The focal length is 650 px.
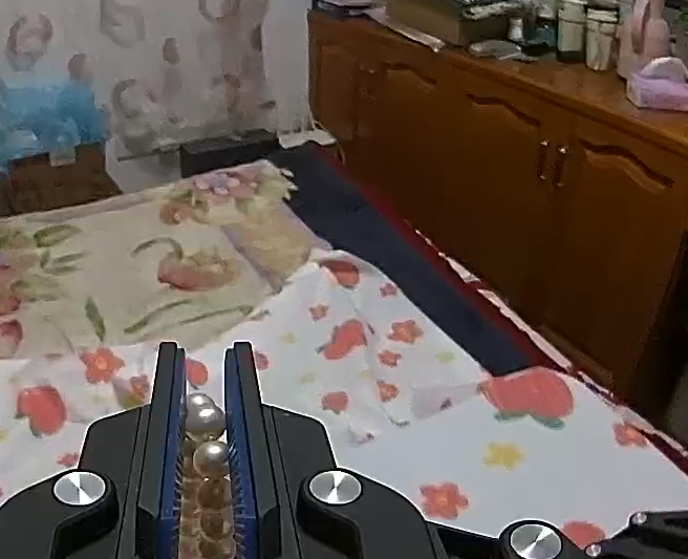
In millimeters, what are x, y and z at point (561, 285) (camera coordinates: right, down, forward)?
(566, 27, 1609)

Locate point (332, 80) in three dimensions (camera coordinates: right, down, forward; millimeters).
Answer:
(-27, -708, 2239)

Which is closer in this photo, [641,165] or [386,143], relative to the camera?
[641,165]

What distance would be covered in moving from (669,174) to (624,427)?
94.9 cm

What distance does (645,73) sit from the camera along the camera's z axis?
1.326 m

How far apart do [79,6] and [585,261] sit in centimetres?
165.0

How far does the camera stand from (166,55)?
1.974 m

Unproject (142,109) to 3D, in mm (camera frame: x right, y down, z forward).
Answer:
(-666, -565, 2022)

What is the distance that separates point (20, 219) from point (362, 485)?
1.356 m

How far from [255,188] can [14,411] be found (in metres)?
0.804

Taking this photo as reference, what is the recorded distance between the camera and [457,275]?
119.0 centimetres

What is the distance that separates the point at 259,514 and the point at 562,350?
1701 millimetres

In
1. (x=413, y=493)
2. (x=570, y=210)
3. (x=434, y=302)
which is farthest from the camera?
(x=570, y=210)

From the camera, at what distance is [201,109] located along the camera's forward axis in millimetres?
2114

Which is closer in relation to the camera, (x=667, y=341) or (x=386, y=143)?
(x=667, y=341)

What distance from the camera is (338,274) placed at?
112.3cm

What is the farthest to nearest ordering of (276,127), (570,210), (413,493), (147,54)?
(276,127) → (147,54) → (570,210) → (413,493)

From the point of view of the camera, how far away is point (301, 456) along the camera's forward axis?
92 mm

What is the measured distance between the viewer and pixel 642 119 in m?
1.297

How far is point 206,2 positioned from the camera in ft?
6.398

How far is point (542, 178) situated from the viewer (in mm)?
1560

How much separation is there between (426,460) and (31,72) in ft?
6.072

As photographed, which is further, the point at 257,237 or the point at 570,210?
the point at 570,210
